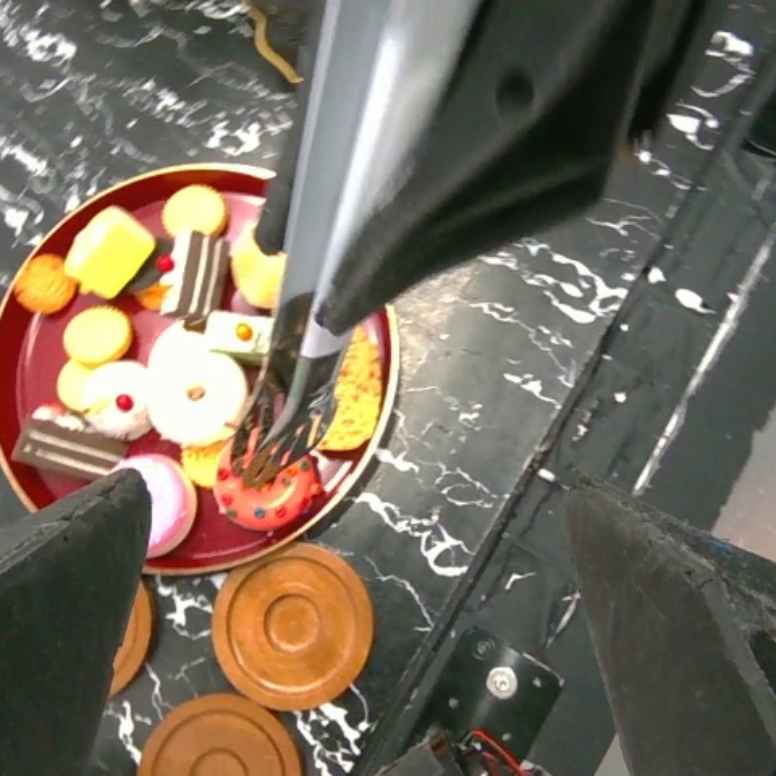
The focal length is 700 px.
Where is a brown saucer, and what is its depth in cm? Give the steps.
Pixel: (295, 610)
Edge pixels: (221, 662), (367, 598)
Size in the image = √((367 - 221)² + (662 - 598)²) = 159 px
True size ≈ 10.7 cm
Distance = focal length · true size / size in the image = 700 · 10.7 / 159 = 47.1 cm
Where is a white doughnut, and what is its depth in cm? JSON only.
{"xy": [199, 388], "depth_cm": 48.8}
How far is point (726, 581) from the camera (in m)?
0.09
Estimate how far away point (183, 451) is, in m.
0.50
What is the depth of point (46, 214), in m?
0.56
